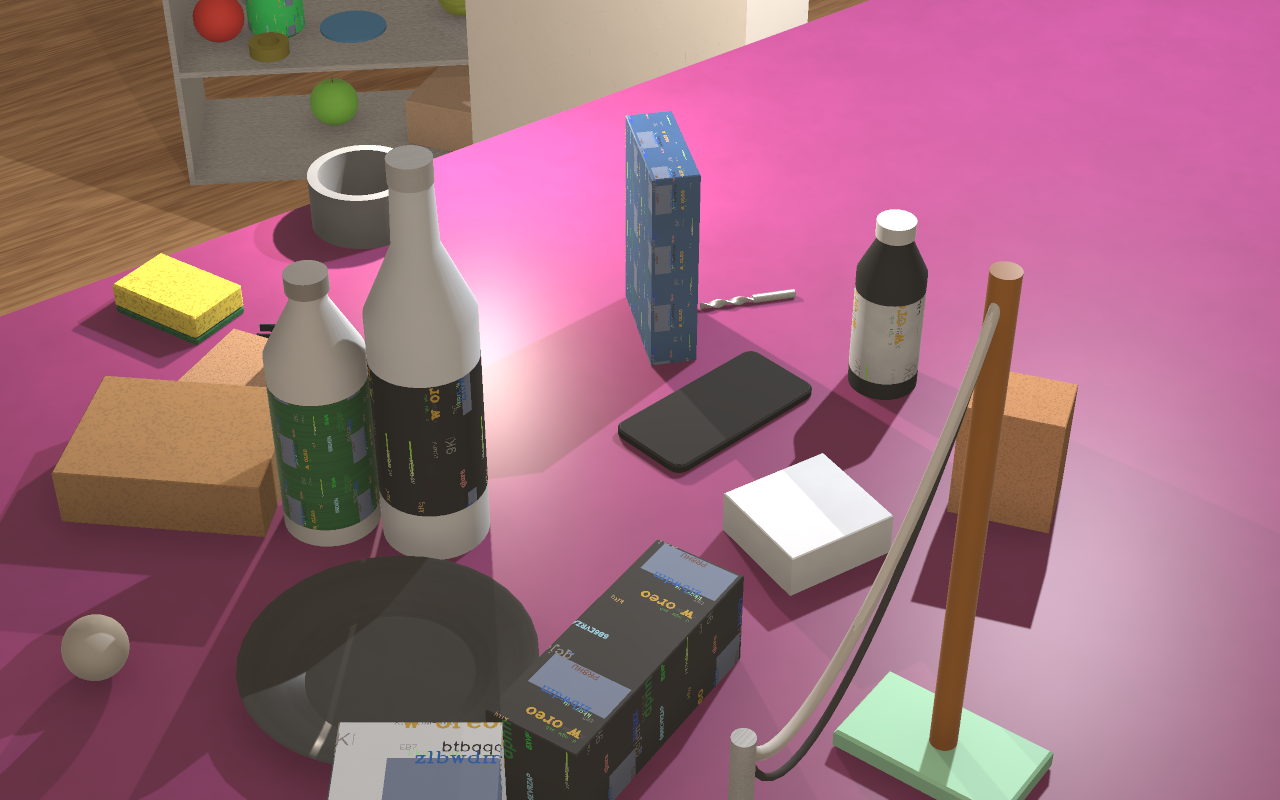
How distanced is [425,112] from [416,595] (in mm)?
1793

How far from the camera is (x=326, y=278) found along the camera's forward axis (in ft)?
4.338

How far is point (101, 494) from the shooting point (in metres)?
1.422

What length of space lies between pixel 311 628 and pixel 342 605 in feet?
0.092

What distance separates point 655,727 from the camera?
4.107 feet

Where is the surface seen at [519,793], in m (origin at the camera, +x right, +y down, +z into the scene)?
(-0.073, 0.237, 1.221)

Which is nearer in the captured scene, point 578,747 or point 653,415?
point 578,747

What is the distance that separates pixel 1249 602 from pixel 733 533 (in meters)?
0.355

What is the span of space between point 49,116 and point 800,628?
2.186 meters

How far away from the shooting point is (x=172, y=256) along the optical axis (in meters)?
1.719

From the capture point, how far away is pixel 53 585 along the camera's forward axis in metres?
1.389

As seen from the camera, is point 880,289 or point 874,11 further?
point 874,11

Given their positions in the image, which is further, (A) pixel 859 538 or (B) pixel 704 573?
(A) pixel 859 538

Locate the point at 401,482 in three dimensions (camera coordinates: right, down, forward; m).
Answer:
(-0.162, 0.056, 1.374)

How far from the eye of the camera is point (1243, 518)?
57.08 inches

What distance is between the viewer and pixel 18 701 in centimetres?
130.2

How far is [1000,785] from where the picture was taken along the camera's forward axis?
4.026 feet
